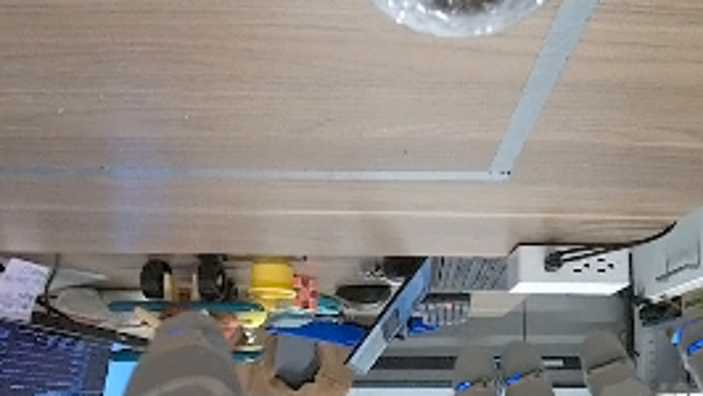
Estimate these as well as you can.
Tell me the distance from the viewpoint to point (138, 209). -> 63.7cm
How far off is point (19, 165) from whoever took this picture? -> 53.8cm
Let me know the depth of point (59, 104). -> 43.8cm
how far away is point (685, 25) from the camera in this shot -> 32.0cm
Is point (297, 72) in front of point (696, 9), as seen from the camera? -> no
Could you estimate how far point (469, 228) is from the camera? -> 65.6cm
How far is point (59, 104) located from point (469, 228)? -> 40.2cm
